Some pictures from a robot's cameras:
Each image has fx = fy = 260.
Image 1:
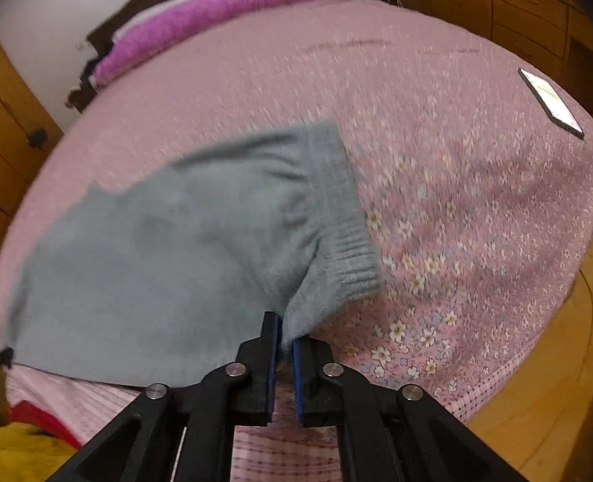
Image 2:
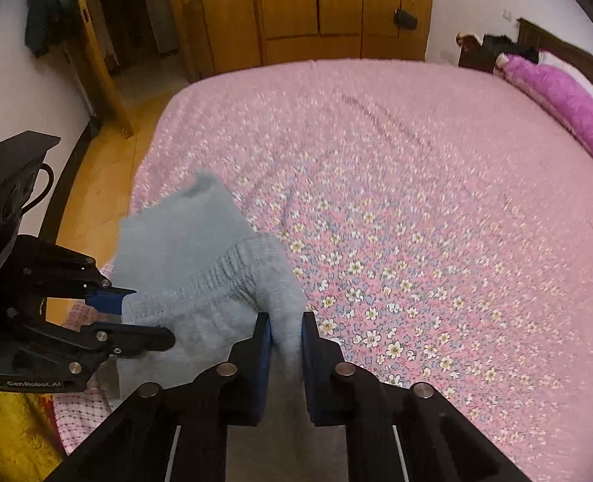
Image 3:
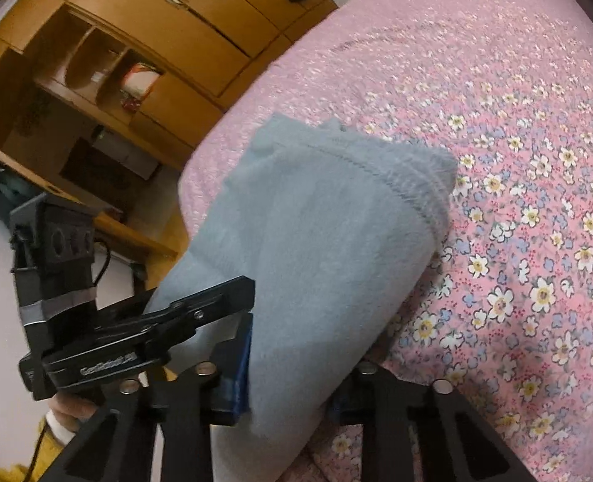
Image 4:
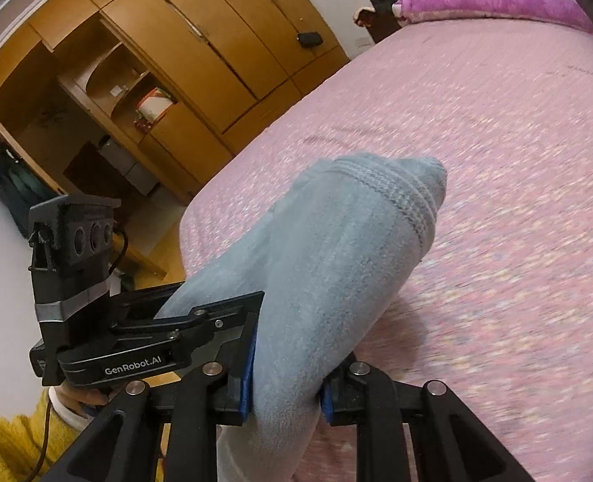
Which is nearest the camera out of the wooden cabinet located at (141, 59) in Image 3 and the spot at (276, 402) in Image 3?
spot at (276, 402) in Image 3
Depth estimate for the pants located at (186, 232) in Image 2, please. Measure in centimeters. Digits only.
18.8
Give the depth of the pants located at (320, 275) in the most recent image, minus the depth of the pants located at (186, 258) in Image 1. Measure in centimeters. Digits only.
-8.4
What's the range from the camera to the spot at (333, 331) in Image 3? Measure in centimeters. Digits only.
7.8
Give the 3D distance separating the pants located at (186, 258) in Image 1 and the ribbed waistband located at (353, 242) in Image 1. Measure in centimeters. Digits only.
11.2
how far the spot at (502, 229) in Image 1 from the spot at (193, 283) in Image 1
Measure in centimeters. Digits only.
21.2
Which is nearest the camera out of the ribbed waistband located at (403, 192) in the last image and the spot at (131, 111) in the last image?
ribbed waistband located at (403, 192) in the last image
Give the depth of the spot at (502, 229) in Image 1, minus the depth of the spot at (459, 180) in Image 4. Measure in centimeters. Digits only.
-5.3
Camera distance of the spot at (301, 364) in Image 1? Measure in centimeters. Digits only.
8.3
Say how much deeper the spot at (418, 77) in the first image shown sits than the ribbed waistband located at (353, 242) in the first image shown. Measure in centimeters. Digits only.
10.3
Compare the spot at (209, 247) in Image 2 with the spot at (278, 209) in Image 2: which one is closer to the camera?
spot at (209, 247) in Image 2
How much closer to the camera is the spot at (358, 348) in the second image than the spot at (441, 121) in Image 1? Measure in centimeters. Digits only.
4.0
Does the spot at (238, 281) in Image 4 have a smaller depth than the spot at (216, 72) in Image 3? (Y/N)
Y
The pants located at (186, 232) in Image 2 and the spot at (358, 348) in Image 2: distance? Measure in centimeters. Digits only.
15.1
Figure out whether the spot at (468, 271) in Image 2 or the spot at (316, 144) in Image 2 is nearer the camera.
spot at (468, 271) in Image 2
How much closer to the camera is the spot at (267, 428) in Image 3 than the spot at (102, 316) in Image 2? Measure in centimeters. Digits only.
9.4
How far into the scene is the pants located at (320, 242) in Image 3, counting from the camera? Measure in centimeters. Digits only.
9.2
